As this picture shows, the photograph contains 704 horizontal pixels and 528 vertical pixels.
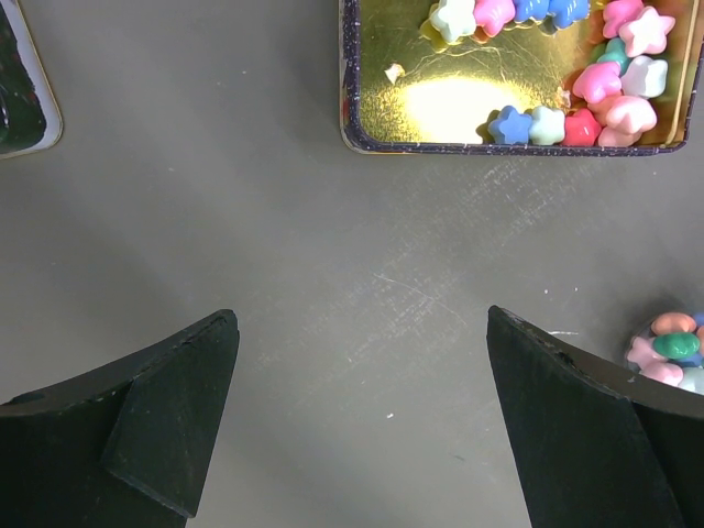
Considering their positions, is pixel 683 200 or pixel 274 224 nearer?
pixel 274 224

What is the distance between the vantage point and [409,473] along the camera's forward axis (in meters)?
0.30

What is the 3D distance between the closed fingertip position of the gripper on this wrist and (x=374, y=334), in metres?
0.12

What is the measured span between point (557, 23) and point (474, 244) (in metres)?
0.13

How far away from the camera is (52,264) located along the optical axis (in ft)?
0.78

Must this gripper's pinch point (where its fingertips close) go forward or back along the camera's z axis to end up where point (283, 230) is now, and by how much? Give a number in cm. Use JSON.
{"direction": "forward", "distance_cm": 10.0}

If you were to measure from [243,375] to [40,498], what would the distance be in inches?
8.14

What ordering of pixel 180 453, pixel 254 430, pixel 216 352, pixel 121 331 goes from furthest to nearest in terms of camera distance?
pixel 254 430
pixel 121 331
pixel 216 352
pixel 180 453

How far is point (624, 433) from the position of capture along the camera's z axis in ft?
0.23

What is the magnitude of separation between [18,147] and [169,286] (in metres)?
0.10

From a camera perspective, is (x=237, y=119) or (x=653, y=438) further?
(x=237, y=119)

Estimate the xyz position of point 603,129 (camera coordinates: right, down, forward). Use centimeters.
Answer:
(13.9, -7.6, 24.0)

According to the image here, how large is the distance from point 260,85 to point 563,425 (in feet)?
0.70

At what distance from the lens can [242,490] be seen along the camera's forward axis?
11.15 inches

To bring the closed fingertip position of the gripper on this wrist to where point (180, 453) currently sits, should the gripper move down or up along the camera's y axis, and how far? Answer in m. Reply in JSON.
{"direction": "down", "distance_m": 0.027}

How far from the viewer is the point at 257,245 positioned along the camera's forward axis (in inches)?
9.82

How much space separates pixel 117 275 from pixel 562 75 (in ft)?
0.92

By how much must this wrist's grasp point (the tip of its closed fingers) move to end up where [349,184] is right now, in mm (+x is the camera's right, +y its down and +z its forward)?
(-6, -65, 99)

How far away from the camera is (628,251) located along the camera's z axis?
281 mm

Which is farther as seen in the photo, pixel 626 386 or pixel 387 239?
pixel 387 239

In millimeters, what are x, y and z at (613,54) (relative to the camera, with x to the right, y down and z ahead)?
(140, -115, 232)

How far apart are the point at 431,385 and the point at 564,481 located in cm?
19.6

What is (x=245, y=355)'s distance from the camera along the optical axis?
0.26m

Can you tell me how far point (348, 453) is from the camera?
0.943 feet

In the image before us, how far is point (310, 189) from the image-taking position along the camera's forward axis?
24.6 centimetres

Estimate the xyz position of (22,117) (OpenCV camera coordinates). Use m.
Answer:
(-0.150, -0.066, 0.190)

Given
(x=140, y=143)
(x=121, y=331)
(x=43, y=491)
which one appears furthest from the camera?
(x=121, y=331)
